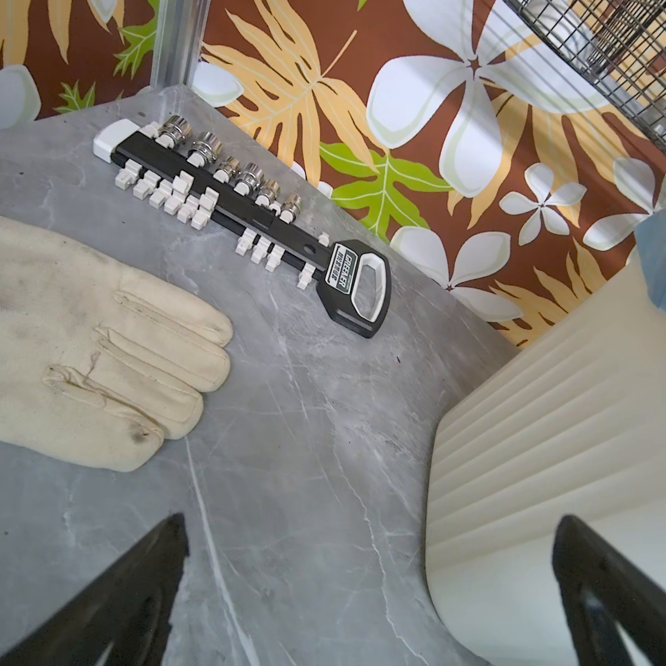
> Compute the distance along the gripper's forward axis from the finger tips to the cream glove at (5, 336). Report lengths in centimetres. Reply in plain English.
The cream glove at (5, 336): 13.7 cm.
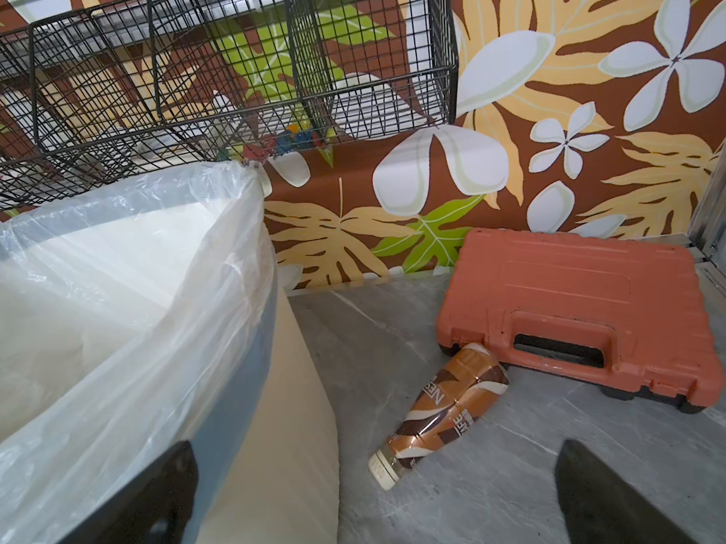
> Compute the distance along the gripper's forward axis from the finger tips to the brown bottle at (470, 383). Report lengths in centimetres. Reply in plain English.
The brown bottle at (470, 383): 20.4 cm.
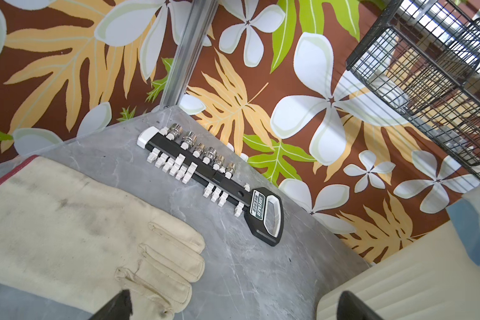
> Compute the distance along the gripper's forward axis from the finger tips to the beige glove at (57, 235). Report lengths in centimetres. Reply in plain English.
The beige glove at (57, 235): 11.9 cm.
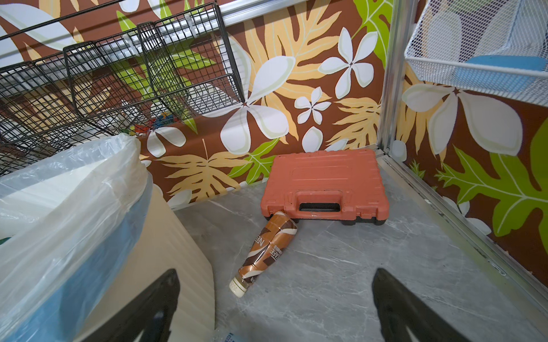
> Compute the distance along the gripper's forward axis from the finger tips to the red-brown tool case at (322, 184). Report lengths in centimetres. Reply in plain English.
The red-brown tool case at (322, 184): 31.6 cm.
